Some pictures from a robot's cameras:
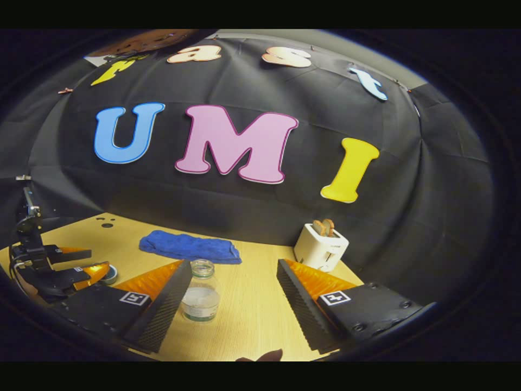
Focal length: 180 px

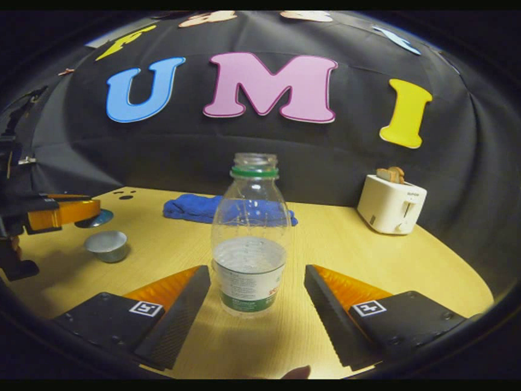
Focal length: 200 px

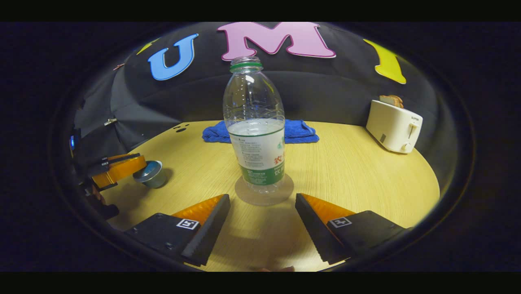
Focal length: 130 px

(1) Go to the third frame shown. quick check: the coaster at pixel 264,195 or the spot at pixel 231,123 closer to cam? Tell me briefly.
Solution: The spot at pixel 231,123.
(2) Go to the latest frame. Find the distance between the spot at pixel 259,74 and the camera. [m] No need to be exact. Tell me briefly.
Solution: 0.11m.
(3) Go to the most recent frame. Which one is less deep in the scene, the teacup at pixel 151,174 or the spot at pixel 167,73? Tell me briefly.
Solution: The closer one is the teacup at pixel 151,174.
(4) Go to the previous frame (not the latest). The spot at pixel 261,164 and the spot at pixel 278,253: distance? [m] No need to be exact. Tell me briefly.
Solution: They're about 0.09m apart.
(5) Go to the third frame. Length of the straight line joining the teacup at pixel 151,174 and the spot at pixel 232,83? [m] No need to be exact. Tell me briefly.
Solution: Estimated: 0.24m.
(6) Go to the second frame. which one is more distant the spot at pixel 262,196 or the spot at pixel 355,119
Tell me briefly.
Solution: The farther one is the spot at pixel 355,119.
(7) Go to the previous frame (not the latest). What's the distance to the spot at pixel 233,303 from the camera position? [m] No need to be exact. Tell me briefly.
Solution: Estimated at 0.18m.
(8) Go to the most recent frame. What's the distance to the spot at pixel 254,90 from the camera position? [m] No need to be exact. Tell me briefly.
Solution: About 0.12m.
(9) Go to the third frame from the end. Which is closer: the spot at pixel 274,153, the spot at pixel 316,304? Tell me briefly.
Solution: The spot at pixel 316,304 is nearer.
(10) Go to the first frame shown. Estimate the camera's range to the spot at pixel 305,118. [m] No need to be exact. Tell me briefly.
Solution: Estimated at 0.62m.
